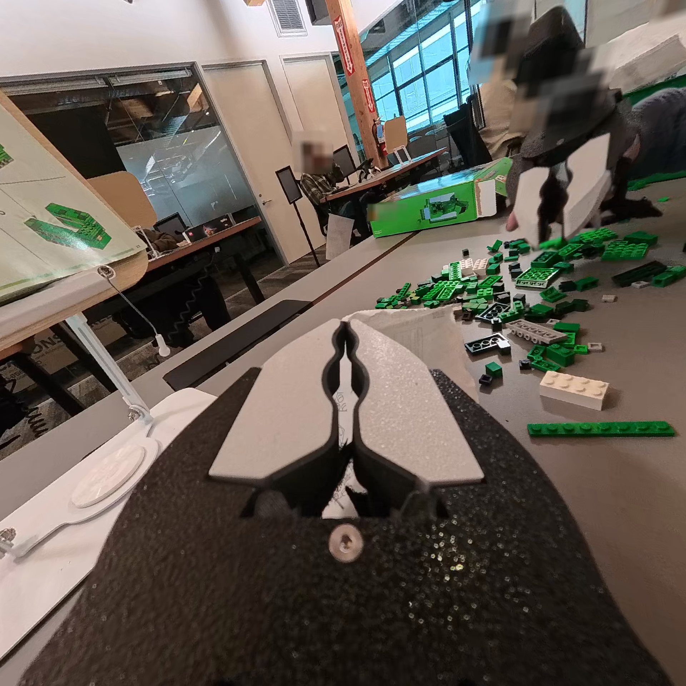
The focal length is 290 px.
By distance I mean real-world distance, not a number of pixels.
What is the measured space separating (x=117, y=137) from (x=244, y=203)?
137.6cm

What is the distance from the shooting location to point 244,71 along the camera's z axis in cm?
360.5

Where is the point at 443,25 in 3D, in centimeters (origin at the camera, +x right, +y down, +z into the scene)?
(157.3, -494.1, 448.5)

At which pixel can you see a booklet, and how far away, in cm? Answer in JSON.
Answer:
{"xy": [48, 222], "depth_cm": 24.5}

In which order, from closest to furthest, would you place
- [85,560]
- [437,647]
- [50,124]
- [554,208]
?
[437,647], [85,560], [554,208], [50,124]

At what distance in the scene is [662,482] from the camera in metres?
0.136

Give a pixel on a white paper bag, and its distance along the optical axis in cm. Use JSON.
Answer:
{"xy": [412, 334], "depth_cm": 17.8}

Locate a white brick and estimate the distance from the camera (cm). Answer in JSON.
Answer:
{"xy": [573, 389], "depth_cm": 18.2}

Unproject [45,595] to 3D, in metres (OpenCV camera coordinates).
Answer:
(-0.199, 0.169, 0.192)

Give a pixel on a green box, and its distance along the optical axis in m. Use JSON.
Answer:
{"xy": [430, 208], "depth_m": 0.629}

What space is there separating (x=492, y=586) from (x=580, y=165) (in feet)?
1.067

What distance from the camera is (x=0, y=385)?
1151 mm

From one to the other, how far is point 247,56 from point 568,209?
496.3 centimetres

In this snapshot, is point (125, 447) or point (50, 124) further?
point (50, 124)

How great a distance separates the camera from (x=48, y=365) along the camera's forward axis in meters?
2.901

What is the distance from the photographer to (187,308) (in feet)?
4.972

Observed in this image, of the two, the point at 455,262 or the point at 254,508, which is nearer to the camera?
the point at 254,508

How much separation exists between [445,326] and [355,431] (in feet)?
0.402

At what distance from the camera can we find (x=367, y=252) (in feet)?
2.237

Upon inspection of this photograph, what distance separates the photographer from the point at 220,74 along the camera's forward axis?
11.274 feet

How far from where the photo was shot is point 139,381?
0.471 m

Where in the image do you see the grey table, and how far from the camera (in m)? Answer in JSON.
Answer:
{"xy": [615, 504], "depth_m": 0.135}

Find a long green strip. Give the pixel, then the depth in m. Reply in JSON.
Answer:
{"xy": [601, 429], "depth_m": 0.161}
